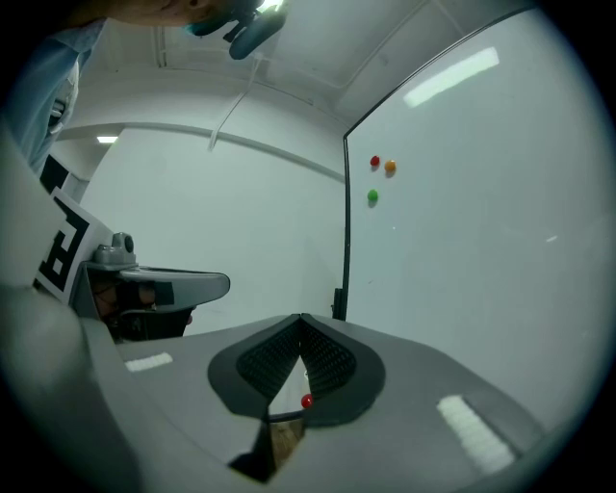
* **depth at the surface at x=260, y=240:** 896 mm
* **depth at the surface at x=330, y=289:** 1023 mm
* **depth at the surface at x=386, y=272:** 258 mm
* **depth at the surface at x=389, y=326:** 223 mm
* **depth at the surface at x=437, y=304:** 163 mm
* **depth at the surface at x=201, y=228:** 759 mm
